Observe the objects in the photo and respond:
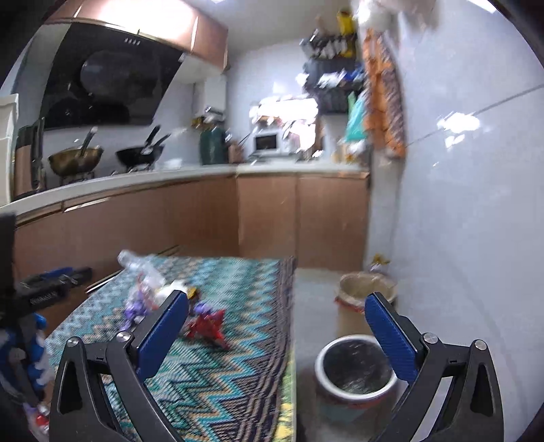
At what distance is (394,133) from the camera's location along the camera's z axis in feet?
2.363

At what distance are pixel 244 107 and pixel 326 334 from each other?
6.646 ft

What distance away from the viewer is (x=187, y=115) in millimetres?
1505

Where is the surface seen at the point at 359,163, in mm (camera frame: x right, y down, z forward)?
(448, -373, 1054)

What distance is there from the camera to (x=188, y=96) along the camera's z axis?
57.26 inches

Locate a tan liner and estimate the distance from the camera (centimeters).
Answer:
[367,289], 92.5 centimeters

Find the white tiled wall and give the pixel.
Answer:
(459, 221)

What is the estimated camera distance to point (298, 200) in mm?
1313

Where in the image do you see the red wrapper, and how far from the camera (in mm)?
(205, 326), 331 mm

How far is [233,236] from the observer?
1465 mm

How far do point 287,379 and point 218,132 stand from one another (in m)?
1.576

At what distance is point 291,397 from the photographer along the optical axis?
241mm

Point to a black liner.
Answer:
(355,371)

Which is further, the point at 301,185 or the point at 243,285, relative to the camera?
the point at 301,185

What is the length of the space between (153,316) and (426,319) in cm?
55.5

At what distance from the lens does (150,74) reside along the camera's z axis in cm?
81.7

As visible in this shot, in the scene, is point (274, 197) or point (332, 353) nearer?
point (332, 353)

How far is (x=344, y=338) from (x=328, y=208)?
838 mm

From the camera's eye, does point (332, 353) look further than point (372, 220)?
No

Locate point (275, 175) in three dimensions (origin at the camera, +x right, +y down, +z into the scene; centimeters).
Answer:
(-1.3, -35.8, 132.3)

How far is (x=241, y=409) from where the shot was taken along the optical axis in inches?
8.29
